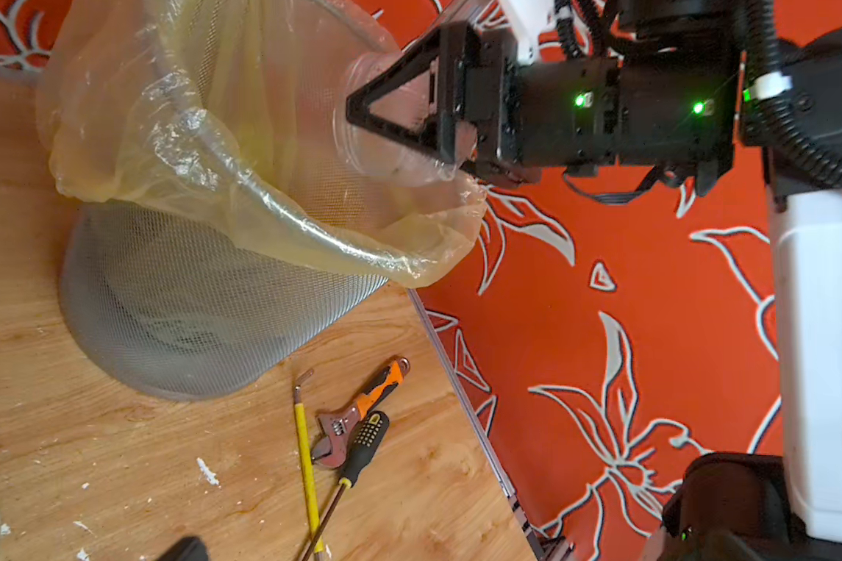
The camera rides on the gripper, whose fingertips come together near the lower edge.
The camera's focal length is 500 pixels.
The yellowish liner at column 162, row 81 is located 25.9 cm from the end effector's fingertips.
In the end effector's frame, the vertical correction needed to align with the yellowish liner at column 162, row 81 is 5.8 cm up.
